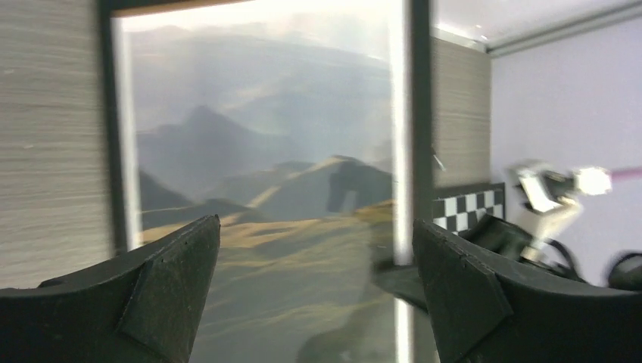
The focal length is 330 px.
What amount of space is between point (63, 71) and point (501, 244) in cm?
44.7

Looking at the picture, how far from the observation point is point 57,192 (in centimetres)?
33.5

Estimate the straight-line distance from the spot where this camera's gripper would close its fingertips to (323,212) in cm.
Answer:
16.2

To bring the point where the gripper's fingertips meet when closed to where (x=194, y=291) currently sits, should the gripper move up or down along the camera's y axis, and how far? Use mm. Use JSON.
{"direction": "down", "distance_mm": 22}

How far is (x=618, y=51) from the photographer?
590 millimetres

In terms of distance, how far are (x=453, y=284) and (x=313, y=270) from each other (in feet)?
0.73

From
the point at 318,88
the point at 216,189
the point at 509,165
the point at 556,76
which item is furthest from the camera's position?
the point at 509,165

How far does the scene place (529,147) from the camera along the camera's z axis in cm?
72.4

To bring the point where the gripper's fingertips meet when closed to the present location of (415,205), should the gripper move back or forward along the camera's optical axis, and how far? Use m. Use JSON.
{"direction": "forward", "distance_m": 0.148}

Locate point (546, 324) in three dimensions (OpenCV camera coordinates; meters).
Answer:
(0.043, 0.027, 0.061)

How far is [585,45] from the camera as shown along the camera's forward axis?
0.63m

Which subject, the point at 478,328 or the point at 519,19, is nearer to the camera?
the point at 478,328

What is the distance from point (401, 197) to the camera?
0.979 feet

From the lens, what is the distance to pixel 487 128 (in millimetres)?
754

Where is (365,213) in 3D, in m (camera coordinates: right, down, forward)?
(0.042, 0.028, 0.306)

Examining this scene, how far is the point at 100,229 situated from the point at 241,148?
18.6cm

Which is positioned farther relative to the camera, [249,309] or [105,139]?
[105,139]

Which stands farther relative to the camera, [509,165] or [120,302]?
[509,165]

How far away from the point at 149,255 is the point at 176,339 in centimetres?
3.2

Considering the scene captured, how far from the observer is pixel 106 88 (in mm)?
346

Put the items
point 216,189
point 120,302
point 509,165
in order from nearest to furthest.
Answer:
point 120,302 → point 216,189 → point 509,165

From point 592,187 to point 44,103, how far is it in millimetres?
499

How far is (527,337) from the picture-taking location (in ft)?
0.22

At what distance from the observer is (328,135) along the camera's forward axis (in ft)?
1.01

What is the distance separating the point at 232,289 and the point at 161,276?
0.805 feet

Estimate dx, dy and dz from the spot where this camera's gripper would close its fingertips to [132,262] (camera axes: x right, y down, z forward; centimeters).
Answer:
(-4.9, 0.4, -6.0)

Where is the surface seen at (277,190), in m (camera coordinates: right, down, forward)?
(-0.042, 0.006, 0.318)
